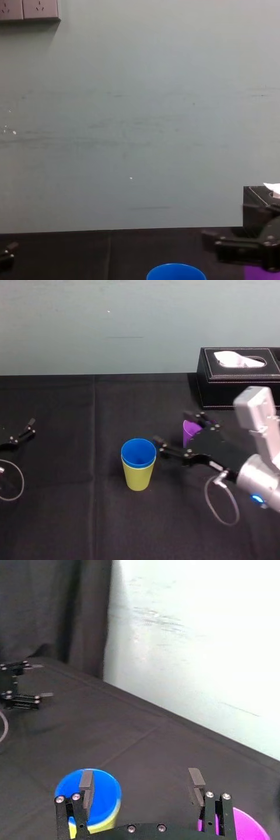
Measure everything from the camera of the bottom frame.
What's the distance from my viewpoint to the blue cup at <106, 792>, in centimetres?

25 cm.

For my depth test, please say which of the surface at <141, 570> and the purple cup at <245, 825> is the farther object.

The surface at <141, 570>.

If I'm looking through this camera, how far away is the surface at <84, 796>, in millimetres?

151 mm.

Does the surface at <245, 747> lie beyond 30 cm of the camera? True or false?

True.

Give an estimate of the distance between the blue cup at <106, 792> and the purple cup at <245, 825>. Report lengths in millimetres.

149 mm.

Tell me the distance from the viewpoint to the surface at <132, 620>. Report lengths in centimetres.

91 cm.

